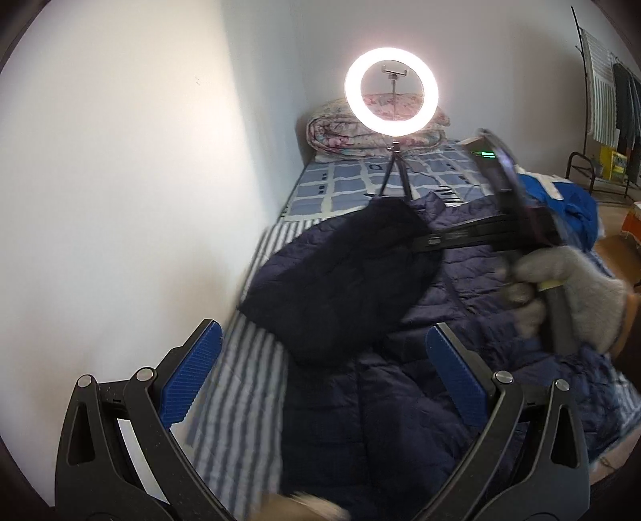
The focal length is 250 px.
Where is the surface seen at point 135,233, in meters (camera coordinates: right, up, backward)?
(-0.224, 0.024, -0.236)

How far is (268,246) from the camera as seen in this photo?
0.570 metres

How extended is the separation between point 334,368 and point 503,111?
1886mm

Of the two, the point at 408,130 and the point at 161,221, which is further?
the point at 408,130

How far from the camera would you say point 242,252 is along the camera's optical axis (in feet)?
1.688

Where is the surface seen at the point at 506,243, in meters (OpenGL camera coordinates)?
(0.141, 0.008, -0.150)

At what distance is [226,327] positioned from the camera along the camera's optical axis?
404mm

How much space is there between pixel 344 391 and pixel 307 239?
1.118ft

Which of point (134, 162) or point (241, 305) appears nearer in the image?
point (134, 162)

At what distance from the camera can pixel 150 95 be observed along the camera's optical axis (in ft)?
0.757

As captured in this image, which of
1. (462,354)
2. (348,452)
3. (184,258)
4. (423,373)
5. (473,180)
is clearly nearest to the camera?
(462,354)

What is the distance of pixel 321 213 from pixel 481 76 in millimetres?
1514

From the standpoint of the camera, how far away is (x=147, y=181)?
25.3cm

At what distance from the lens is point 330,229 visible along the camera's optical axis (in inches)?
21.92

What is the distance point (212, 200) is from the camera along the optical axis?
1.346 feet

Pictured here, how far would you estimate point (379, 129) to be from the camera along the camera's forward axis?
1.813 feet

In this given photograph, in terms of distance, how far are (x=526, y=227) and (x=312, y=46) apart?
1563 mm

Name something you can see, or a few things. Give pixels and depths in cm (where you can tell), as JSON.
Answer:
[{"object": "ring light", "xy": [392, 92]}, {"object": "bed", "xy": [240, 405], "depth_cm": 27.7}, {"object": "wall", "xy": [120, 200], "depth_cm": 21.1}]
